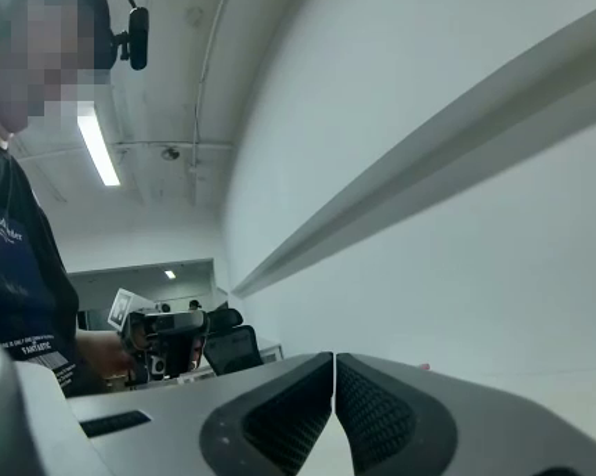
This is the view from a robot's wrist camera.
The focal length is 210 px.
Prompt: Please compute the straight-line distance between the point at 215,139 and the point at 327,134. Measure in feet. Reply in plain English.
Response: The point at 215,139 and the point at 327,134 are 7.0ft apart.

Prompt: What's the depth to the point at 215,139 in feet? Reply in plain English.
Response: The distance from the camera to the point at 215,139 is 7.9ft.

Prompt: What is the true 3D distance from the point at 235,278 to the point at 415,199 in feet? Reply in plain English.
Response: The Euclidean distance from the point at 235,278 to the point at 415,199 measures 8.1ft.

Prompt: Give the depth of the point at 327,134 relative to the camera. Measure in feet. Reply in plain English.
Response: The range from the camera to the point at 327,134 is 2.6ft.

